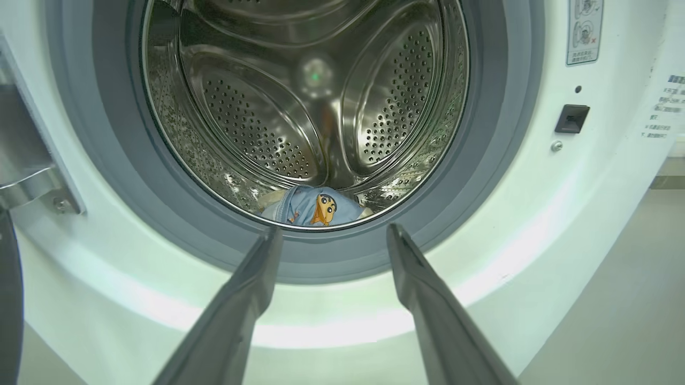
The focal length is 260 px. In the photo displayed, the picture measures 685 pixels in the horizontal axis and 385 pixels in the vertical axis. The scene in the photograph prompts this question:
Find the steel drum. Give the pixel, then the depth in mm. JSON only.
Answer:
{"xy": [299, 107], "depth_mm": 493}

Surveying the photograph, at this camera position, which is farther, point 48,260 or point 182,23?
point 182,23

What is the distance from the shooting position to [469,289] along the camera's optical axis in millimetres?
258

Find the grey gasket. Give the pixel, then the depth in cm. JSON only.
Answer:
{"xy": [107, 160], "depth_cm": 17.6}

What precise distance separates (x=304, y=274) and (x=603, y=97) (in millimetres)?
277

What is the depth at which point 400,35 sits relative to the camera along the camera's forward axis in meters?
0.445

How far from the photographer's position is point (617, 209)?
0.213 m

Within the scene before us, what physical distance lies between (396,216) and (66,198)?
0.269 m

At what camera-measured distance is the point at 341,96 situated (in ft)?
1.589

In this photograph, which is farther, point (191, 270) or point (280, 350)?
point (280, 350)

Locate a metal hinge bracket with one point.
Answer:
[27, 176]

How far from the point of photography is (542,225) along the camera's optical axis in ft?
0.747

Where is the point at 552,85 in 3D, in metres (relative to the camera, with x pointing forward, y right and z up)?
(0.178, 0.146, 0.072)

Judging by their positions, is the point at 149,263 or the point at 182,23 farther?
the point at 182,23

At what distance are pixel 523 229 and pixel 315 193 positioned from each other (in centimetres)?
23.7

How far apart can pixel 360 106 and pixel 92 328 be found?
0.469m

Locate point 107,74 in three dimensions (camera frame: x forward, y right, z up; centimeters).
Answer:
(16.3, -15.2, 7.4)

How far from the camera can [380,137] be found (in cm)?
52.7

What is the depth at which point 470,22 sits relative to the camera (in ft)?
0.589

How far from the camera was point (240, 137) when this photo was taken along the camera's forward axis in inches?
19.96
